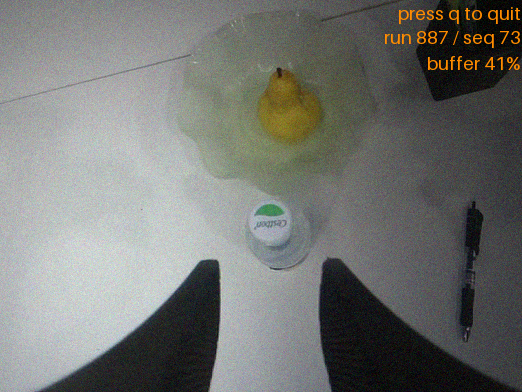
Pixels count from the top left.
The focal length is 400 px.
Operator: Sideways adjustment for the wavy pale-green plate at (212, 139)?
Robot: left: 61 millimeters
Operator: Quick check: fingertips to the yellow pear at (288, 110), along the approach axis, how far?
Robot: roughly 328 millimeters
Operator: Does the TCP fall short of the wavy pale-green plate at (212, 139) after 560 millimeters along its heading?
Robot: no
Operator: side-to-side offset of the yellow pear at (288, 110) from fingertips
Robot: right: 24 millimeters
